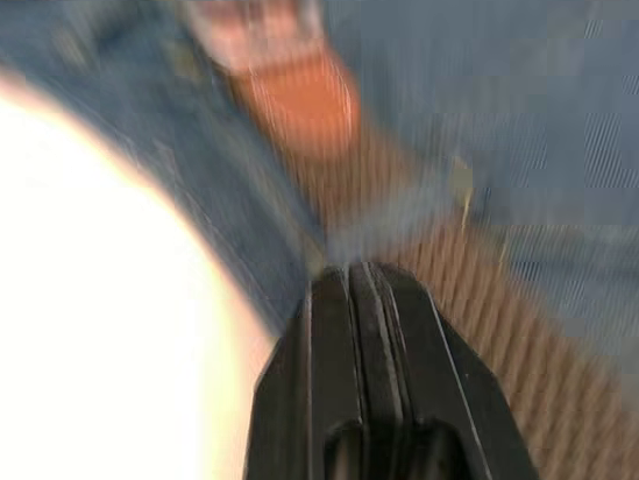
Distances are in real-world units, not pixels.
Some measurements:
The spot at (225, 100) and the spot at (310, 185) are 41 mm apart.
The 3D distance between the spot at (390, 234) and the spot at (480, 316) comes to 28 mm.
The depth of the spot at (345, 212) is 116 mm.
